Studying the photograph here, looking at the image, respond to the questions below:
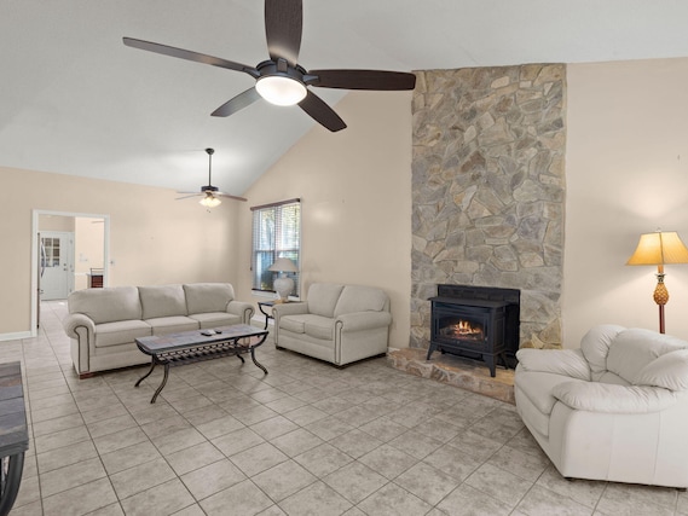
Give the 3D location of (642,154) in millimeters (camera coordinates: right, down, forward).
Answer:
(2570, -893, 2950)

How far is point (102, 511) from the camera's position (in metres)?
1.90

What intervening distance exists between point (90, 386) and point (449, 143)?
15.5ft

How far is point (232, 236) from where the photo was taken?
802 cm

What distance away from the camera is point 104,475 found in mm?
2221

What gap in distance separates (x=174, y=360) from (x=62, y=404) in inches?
36.9

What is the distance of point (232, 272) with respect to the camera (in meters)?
8.04

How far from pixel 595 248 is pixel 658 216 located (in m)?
0.51

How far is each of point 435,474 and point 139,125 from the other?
5.58 metres

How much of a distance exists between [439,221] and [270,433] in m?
2.93

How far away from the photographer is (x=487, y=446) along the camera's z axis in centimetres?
249

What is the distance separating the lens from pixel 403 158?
185 inches

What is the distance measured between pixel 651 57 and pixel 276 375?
4.61m

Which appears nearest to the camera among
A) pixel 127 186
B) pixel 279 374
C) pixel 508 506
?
pixel 508 506

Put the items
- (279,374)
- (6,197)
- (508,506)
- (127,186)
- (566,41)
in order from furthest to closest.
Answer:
(127,186)
(6,197)
(279,374)
(566,41)
(508,506)

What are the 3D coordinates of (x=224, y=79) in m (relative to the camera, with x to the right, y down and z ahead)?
(-1.49, -2.25, 4.53)

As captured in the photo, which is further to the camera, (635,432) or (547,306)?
(547,306)

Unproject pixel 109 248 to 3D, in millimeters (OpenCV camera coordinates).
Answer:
(-4140, -170, 6473)

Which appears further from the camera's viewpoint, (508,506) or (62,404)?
(62,404)

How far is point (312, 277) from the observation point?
6.02 metres

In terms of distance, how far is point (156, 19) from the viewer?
349 cm

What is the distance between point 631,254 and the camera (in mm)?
3014

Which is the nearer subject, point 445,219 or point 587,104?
point 587,104
